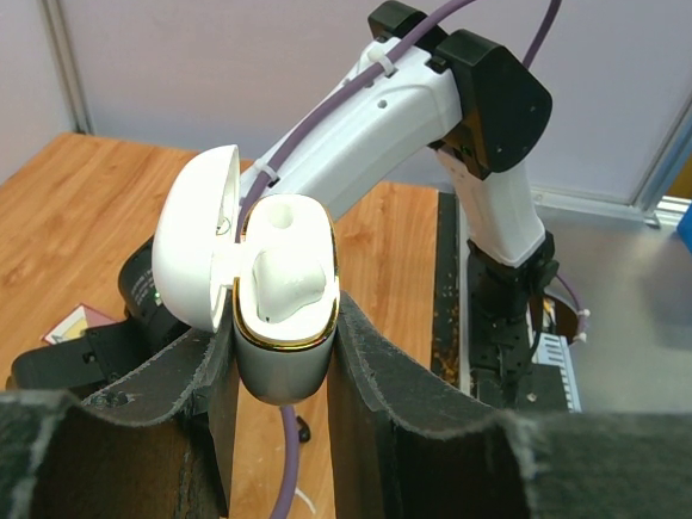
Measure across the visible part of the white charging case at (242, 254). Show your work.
Actual size ≈ 4.7 cm
Opposite edges: (173, 184), (330, 343)
Size in the image = √((330 - 173)² + (343 - 184)²) = 223 px
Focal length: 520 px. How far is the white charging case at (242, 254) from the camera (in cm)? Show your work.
Distance = focal length · actual size / size in the image = 520 · 4.7 / 223 = 11.0 cm
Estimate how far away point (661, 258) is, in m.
0.752
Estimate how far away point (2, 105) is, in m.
0.824
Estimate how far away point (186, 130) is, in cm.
98.6
